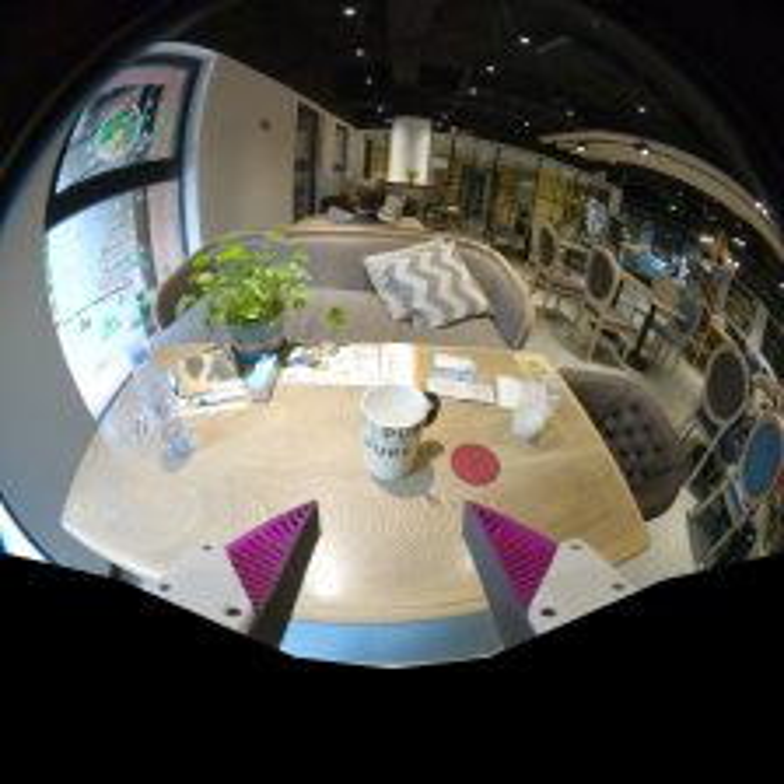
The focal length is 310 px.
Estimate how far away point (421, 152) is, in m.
3.83
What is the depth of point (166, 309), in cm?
113.9
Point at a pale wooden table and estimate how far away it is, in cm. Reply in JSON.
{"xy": [211, 526], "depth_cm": 35.8}
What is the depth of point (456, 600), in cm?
32.0
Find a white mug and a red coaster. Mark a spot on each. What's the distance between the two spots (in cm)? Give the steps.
White mug: pixel (400, 428), depth ~ 38.1 cm
Red coaster: pixel (474, 460), depth ~ 51.1 cm
Gap across the image ~ 15.0 cm
Depth gap = 51.1 - 38.1 = 13.0 cm
Distance = sqrt(gap across the image**2 + depth gap**2) = sqrt(15.0**2 + 13.0**2) = 19.8 cm
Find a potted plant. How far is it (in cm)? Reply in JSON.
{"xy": [253, 295], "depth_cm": 54.2}
